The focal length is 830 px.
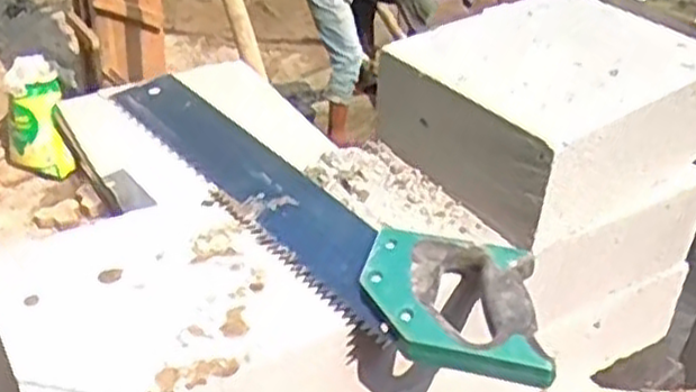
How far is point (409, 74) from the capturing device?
0.66m

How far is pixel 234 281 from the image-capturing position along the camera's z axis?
1.972ft

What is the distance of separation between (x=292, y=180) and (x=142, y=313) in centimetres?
17.0

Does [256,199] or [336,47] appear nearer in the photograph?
[256,199]

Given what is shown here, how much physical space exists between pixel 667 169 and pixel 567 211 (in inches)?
4.79

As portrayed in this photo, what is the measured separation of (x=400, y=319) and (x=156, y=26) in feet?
8.08

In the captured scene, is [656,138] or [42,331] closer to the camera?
[42,331]

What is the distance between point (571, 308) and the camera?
69.8cm

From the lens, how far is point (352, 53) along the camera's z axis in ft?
8.66

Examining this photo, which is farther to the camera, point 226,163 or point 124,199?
point 124,199

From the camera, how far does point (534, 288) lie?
66.1 cm

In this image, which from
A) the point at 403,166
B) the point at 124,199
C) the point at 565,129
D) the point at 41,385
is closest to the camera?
the point at 41,385

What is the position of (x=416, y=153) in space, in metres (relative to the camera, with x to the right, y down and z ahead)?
(0.057, -0.035, 0.691)

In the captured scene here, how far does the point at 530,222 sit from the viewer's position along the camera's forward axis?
0.61 metres

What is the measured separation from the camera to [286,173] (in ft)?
2.24

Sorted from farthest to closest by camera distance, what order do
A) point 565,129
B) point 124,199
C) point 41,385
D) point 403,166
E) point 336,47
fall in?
point 336,47 → point 124,199 → point 403,166 → point 565,129 → point 41,385

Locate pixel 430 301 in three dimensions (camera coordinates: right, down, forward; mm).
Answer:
(55, 71, 559)

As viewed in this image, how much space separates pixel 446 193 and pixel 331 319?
0.16 m

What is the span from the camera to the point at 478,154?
25.04 inches

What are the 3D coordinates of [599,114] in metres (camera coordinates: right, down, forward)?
(0.197, -0.064, 0.650)

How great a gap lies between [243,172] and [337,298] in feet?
0.50

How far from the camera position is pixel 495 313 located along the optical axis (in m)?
0.55

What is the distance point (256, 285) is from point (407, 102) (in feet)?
0.65
